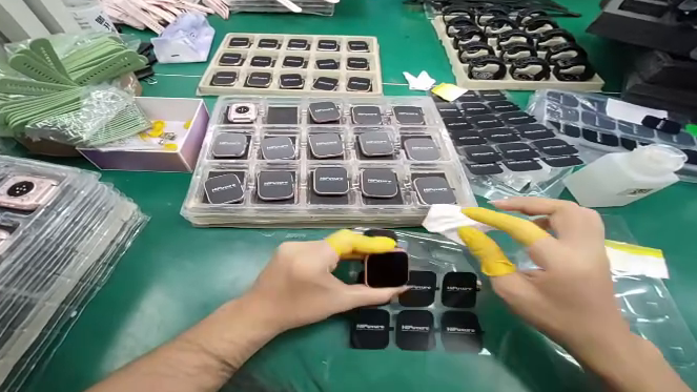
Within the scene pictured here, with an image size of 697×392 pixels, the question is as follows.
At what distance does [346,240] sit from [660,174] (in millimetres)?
345

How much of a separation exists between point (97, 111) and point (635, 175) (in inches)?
22.95

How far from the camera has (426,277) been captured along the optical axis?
340mm

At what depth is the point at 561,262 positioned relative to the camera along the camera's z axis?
26.7 centimetres

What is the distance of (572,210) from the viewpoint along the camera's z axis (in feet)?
0.920

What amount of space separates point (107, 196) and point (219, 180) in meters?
0.107

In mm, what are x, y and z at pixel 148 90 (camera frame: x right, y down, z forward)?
(-335, -231, 495)

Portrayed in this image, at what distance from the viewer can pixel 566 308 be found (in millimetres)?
270

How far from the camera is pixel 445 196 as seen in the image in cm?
37.4

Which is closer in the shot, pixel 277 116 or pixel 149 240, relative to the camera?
pixel 149 240

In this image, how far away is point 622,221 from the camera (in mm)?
444

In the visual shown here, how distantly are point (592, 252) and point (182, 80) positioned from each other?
23.68 inches

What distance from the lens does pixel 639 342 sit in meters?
0.278

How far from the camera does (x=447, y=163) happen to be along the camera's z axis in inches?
15.67

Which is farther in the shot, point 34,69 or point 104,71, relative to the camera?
point 104,71

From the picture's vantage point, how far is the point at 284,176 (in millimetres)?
359

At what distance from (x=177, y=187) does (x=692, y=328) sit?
1.832 ft

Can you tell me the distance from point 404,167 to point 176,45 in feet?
1.559

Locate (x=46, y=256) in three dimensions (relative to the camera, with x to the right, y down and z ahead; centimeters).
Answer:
(-23.7, 6.3, 24.3)

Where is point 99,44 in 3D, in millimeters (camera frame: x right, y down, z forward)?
(-329, -262, 371)
